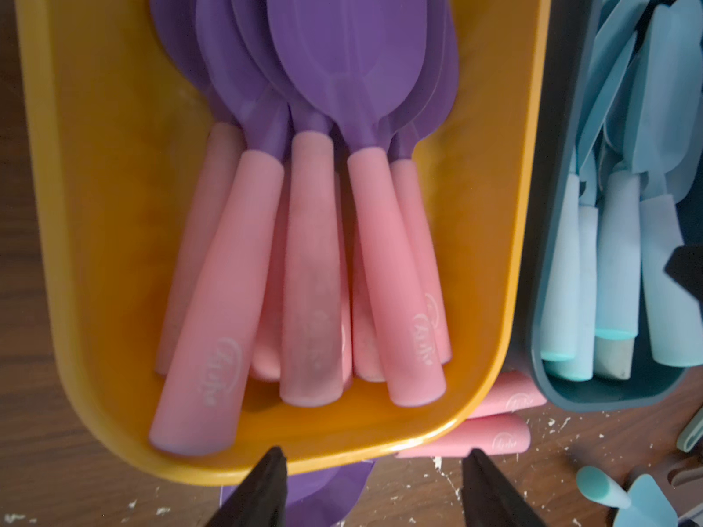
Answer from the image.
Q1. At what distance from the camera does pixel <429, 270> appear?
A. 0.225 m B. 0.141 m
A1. B.

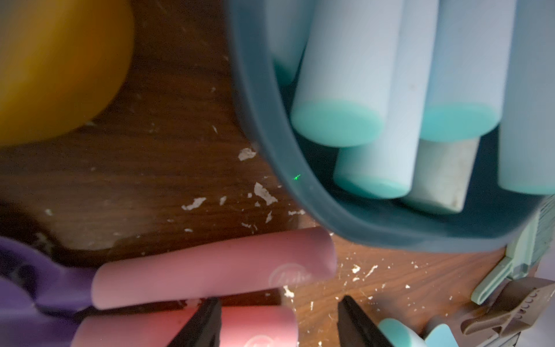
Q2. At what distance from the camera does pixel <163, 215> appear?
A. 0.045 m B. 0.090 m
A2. B.

